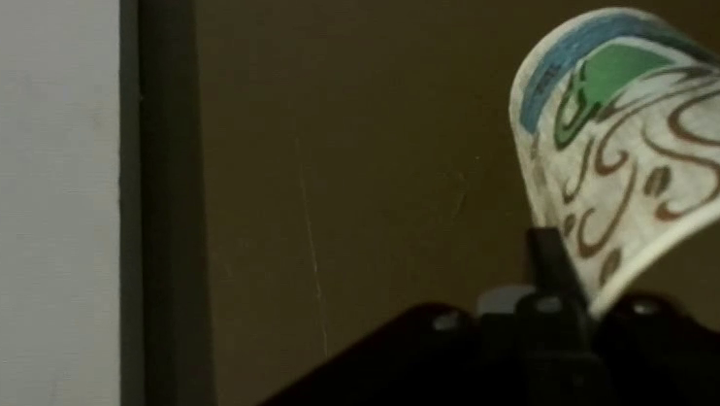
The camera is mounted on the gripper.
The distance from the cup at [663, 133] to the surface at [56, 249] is 34.2 centimeters.
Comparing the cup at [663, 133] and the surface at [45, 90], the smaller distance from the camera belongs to the cup at [663, 133].
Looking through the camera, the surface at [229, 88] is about 49.7 centimeters away.
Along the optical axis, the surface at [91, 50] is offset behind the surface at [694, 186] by 34.4 centimeters.
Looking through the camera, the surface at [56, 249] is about 39.5 centimeters away.
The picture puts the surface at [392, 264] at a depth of 42.4 centimeters.
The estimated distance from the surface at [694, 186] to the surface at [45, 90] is 41.7 centimeters.
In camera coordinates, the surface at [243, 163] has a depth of 46.5 centimeters.
